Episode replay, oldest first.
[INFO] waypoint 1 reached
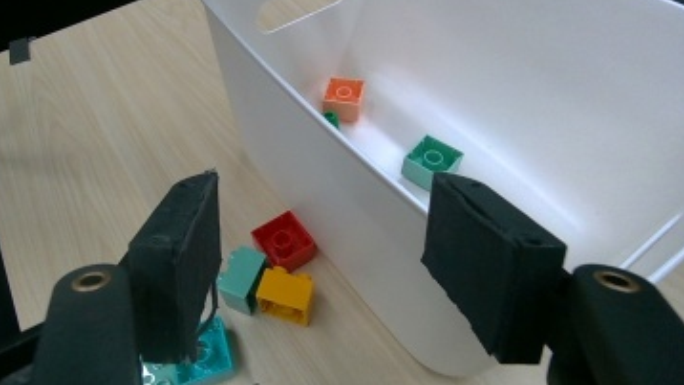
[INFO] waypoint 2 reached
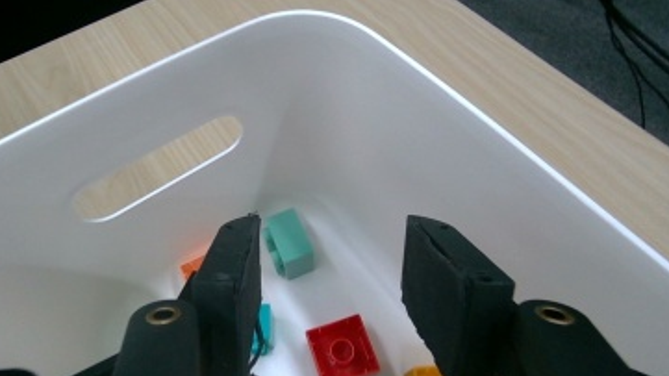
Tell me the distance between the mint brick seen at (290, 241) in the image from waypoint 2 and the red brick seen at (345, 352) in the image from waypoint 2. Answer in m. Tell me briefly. Roughly 0.070 m.
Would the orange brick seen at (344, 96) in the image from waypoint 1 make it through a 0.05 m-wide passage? yes
